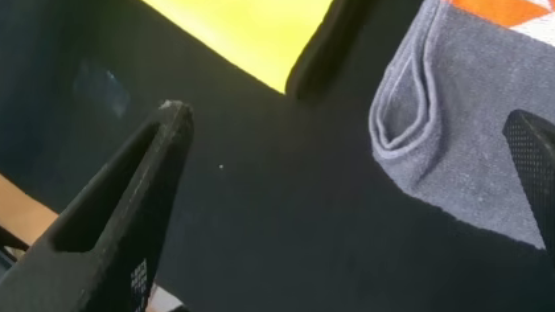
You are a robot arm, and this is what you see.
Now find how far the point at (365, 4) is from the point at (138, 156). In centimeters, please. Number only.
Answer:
23.6
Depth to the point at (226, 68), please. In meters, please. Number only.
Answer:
0.346
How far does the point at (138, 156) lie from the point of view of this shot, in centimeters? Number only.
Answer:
10.5
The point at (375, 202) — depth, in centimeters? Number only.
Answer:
31.2
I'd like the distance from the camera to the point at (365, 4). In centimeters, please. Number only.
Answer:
29.3
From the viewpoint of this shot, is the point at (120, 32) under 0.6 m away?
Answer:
Yes
